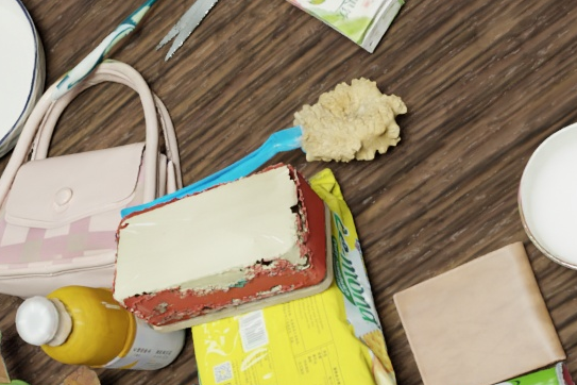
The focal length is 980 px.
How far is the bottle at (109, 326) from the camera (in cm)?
82.3
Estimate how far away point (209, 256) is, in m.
0.720
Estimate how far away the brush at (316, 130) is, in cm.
81.9
